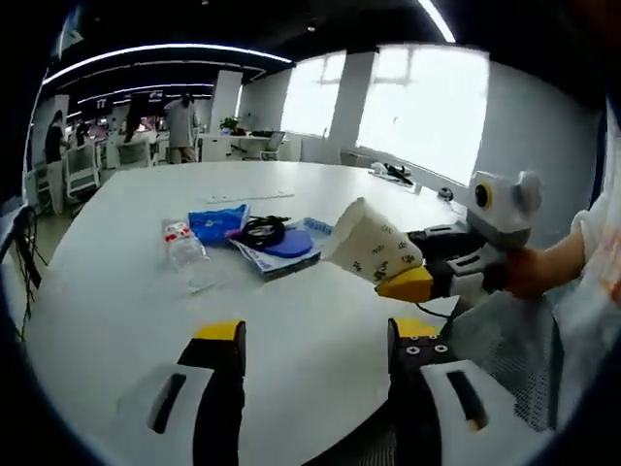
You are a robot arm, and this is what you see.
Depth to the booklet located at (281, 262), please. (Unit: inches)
The booklet located at (281, 262) sits about 13.2 in away.
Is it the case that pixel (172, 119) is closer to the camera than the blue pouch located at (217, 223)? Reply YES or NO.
NO
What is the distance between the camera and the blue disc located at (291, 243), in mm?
Estimated at 391 mm.
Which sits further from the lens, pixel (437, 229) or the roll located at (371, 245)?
It's pixel (437, 229).
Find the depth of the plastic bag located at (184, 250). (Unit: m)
0.238 m or so.
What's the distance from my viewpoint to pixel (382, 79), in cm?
Maybe 233.5 cm.
